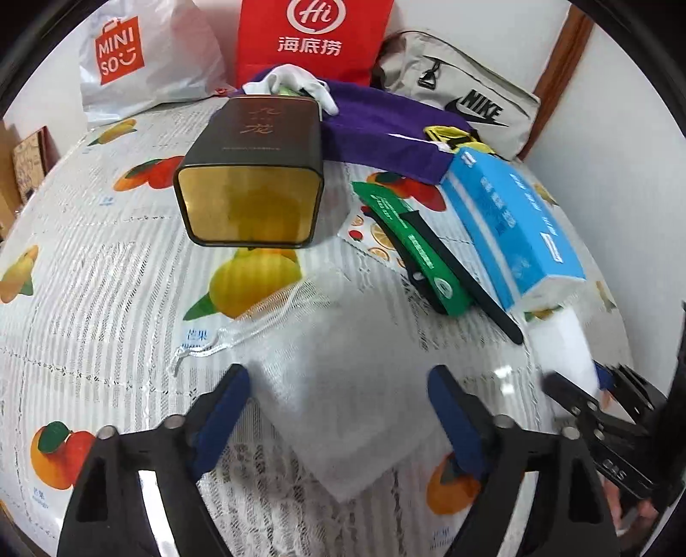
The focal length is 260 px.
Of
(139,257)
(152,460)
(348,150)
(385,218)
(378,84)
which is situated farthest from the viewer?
(378,84)

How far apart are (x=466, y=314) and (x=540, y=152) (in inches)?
28.11

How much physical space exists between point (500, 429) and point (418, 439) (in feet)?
0.218

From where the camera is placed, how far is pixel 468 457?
0.211ft

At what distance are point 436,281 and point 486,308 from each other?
0.158 ft

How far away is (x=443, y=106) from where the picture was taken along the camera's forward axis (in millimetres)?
343

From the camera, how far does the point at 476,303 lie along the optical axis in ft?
0.576

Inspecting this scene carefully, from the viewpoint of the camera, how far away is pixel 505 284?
0.579 feet

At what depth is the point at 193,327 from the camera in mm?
124

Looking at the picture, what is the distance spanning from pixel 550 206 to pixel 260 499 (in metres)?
0.579

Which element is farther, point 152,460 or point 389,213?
point 389,213

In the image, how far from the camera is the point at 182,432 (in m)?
0.062

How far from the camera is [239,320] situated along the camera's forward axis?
5.25 inches

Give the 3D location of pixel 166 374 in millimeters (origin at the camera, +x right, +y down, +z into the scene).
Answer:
(-87, 39, 108)

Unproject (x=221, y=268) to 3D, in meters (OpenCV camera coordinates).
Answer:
(-0.071, -0.018, 0.148)

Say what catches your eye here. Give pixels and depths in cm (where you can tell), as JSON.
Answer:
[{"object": "tin", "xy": [252, 180], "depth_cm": 11.8}, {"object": "bench", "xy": [85, 300]}, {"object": "mesh bag", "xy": [343, 385]}]

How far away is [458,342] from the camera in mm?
156

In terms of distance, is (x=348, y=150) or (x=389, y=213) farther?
(x=348, y=150)
